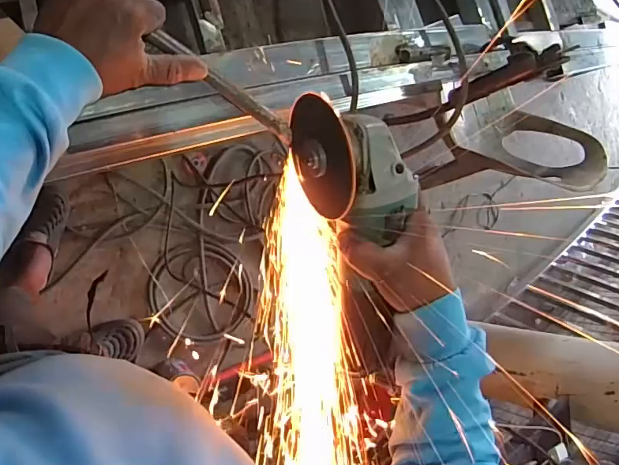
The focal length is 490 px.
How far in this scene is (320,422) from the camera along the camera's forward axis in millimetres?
595

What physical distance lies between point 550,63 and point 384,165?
322 mm

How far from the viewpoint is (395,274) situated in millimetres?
411

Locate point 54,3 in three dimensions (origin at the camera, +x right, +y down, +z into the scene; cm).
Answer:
(-19.0, -17.8, 30.7)

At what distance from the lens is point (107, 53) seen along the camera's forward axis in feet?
1.041

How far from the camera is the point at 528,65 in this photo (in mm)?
551

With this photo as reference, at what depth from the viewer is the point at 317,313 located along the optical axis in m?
0.525

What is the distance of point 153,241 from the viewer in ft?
3.941

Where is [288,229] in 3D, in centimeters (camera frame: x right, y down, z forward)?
(-2.0, -0.3, 47.2)

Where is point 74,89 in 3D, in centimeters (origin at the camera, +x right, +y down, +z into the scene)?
(-16.6, -10.3, 30.9)

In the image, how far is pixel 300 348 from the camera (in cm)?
54.6

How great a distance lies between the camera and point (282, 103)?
44.1 cm

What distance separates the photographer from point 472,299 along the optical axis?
180.3 cm
